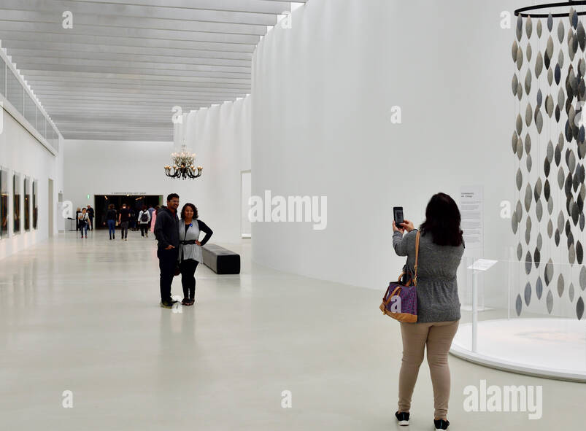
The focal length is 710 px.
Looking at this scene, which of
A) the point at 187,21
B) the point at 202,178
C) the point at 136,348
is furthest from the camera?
the point at 202,178

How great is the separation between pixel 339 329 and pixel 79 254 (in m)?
15.9

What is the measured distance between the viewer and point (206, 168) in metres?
32.2

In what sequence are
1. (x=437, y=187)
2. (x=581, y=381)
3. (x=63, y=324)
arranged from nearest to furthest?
(x=581, y=381)
(x=63, y=324)
(x=437, y=187)

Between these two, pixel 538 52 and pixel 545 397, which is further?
pixel 538 52

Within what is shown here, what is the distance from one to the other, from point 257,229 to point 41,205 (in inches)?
632

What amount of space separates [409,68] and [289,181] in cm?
498

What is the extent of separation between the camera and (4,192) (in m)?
20.3

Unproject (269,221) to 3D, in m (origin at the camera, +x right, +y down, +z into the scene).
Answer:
(-0.60, 0.15, 18.02)

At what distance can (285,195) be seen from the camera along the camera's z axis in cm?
1667

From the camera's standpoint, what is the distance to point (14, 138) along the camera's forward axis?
22.4 m

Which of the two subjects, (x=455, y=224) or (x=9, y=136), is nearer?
(x=455, y=224)

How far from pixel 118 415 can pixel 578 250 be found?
16.4ft

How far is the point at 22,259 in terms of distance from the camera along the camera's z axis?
20358mm

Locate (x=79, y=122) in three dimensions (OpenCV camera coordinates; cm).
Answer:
(-1091, -477, 3626)

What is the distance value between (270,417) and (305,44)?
12109 mm

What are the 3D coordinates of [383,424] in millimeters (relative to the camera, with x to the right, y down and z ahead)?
(634, 1469, 4899)

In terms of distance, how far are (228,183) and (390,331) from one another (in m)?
22.2

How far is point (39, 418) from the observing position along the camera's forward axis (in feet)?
16.3

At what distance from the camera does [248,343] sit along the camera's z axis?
7929mm

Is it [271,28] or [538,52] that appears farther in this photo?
[271,28]

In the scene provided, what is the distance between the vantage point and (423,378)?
624cm

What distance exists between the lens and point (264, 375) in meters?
6.35
